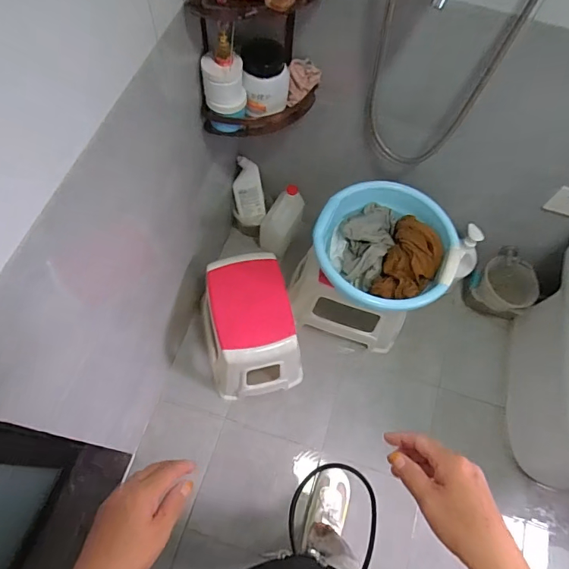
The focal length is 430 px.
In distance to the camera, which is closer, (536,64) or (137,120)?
(137,120)

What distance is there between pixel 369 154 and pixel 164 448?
3.337ft

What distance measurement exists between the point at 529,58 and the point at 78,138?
109.7cm

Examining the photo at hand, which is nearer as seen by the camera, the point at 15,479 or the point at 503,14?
the point at 503,14

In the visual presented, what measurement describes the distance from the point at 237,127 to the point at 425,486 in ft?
2.803

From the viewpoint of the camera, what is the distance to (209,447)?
50.10 inches

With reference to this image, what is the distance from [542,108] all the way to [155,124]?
3.276 feet

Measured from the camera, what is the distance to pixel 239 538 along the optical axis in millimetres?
1218

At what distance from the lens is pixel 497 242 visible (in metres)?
1.362

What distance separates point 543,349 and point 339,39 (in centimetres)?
107.6

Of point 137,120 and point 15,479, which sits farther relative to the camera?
point 15,479

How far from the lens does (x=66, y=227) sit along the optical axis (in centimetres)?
63.7

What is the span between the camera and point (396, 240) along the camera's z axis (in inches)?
43.01

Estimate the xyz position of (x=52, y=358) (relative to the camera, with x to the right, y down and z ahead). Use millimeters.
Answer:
(-380, 121, 713)

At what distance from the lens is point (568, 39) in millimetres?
1043

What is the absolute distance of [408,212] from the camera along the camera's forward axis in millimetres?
1139

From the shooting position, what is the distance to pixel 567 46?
1050mm

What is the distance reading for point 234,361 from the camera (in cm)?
111.5

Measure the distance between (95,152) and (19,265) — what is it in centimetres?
20.1

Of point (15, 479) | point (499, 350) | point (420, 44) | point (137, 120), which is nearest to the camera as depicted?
point (137, 120)

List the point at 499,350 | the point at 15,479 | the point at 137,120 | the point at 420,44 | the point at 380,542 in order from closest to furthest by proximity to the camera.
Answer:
1. the point at 137,120
2. the point at 420,44
3. the point at 15,479
4. the point at 380,542
5. the point at 499,350

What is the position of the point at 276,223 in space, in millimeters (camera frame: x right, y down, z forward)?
(-26, -198, 1405)

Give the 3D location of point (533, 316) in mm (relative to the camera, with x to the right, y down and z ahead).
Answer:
(791, 102, 1378)
